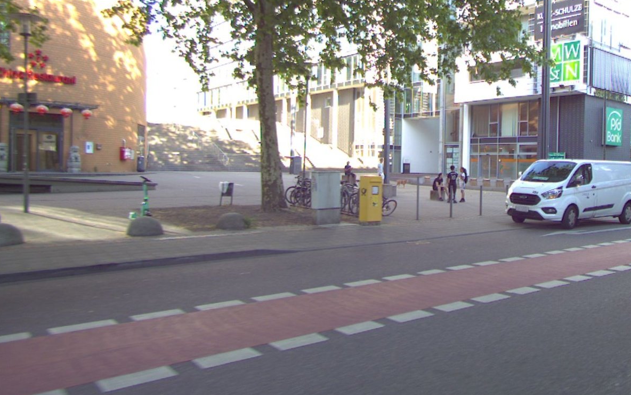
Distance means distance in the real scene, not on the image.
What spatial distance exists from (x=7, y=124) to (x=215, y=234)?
23495mm

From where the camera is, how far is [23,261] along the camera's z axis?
877 cm

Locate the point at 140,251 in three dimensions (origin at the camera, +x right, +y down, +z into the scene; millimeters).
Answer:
(-2970, 876, 9671)

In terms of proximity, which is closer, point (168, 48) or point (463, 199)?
point (168, 48)

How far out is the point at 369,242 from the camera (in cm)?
1157

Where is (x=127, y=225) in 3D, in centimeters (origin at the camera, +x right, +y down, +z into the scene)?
(-397, 56, 1201)

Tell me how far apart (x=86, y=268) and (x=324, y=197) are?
267 inches

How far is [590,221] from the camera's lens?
15.9m

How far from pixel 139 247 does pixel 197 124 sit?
170ft

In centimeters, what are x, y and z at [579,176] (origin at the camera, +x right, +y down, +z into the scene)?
(748, -56, 1422)

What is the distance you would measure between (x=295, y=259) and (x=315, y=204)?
190 inches

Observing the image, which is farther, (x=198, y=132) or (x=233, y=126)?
(x=233, y=126)

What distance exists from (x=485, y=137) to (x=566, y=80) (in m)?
9.17

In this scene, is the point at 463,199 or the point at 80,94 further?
the point at 80,94

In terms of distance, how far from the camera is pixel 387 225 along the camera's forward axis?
13.8 meters

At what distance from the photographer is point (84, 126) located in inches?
1285

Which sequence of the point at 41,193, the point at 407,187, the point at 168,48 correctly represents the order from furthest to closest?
the point at 407,187
the point at 41,193
the point at 168,48

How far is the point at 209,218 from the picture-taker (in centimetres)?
1482

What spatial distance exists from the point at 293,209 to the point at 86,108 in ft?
64.5

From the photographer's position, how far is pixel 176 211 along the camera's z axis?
1617 cm

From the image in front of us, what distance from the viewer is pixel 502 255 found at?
9.48 meters

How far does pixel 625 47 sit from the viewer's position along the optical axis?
118ft

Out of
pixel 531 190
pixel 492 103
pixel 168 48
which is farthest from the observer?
pixel 492 103
